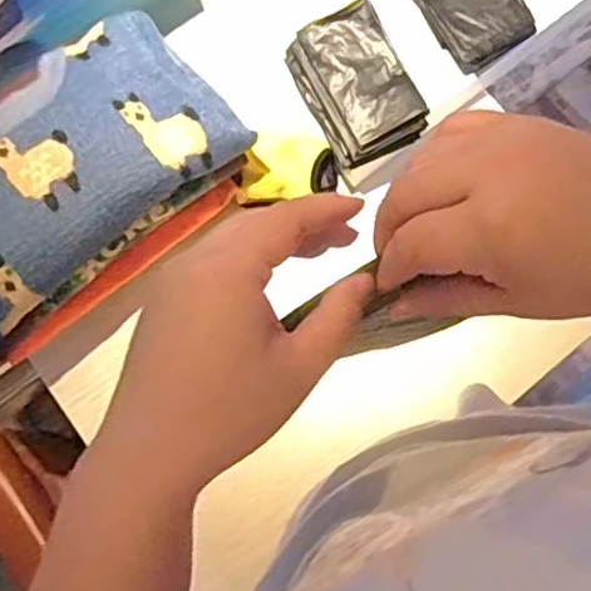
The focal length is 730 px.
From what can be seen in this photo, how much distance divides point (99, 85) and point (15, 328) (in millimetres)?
237

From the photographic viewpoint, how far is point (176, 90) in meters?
0.715

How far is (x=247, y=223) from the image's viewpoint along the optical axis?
12.06 inches

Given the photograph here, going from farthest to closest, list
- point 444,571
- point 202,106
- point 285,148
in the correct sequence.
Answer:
point 285,148 > point 202,106 > point 444,571

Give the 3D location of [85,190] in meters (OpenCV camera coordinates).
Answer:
(-0.185, -0.096, 0.682)

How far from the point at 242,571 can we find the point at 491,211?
1.878 ft

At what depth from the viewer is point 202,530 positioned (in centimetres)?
74.0

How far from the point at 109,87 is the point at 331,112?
0.223 metres

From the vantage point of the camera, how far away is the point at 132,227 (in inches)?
28.87

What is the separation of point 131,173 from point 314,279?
38.8cm

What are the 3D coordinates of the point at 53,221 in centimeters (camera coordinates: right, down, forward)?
(-21.2, -6.7, 67.9)

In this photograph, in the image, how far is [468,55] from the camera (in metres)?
0.782

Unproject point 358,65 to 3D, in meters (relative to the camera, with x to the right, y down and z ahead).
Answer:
(0.068, -0.244, 0.764)

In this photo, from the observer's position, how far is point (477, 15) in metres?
0.776

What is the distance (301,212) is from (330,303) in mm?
41

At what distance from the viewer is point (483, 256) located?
0.887 feet

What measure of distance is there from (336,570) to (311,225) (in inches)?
5.53

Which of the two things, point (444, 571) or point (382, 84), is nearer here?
point (444, 571)

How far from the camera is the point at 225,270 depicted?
295 millimetres

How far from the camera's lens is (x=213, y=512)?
74.7 centimetres

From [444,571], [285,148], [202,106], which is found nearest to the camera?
[444,571]
